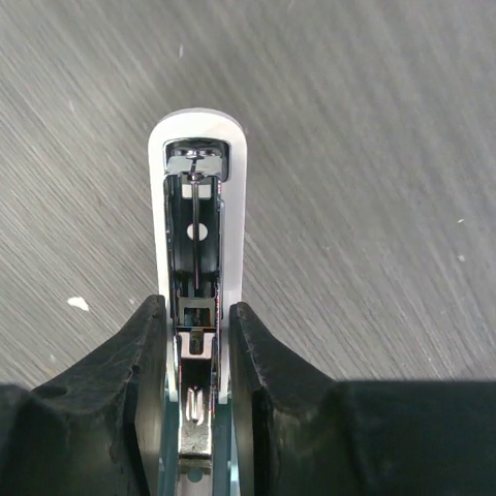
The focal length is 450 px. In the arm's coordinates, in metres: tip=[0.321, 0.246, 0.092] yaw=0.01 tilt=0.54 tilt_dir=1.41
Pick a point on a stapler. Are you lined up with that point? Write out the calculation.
Stapler: pixel (196, 222)
Going straight down, the gripper lands at: (198, 307)
Gap right in the image ≈ -0.002 m
Gap up in the image ≈ 0.032 m
Image right, in the arm's axes = (cos(yaw), sin(yaw)) = (cos(0.01), sin(0.01)) = (1.000, 0.010)
Image up, in the arm's axes = (-sin(yaw), cos(yaw)) = (-0.010, 1.000)
Move = gap right × image right + gap up × image up = -0.002 × (1.000, 0.010) + 0.032 × (-0.010, 1.000) = (-0.002, 0.032) m
New position = tip + move = (0.321, 0.246) + (-0.002, 0.032) = (0.319, 0.278) m
Distance to move = √((-0.002)² + 0.032²) = 0.032 m
Lined up (within 0.02 m)? 0.032 ≥ 0.02, so no
